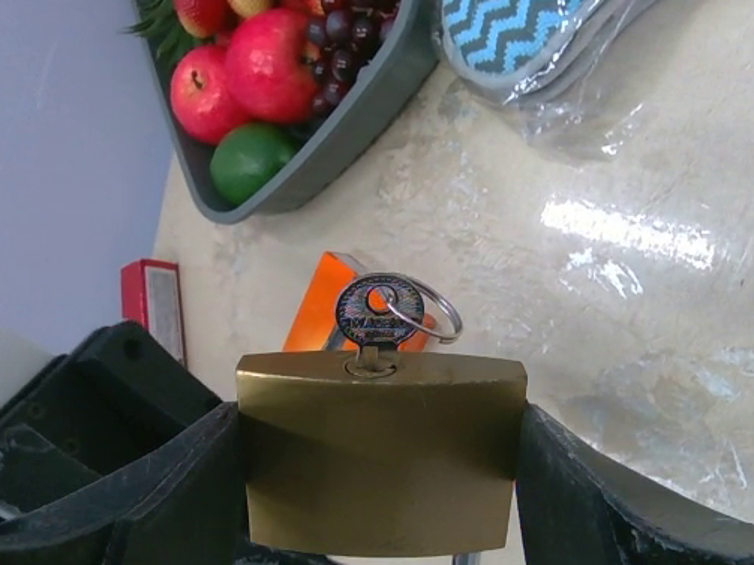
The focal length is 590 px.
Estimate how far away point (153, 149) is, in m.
0.62
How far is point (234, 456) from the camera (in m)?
0.12
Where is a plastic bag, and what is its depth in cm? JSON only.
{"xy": [523, 41], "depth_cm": 29.0}
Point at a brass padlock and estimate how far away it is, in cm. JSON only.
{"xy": [381, 448], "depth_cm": 13.8}
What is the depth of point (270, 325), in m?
0.51
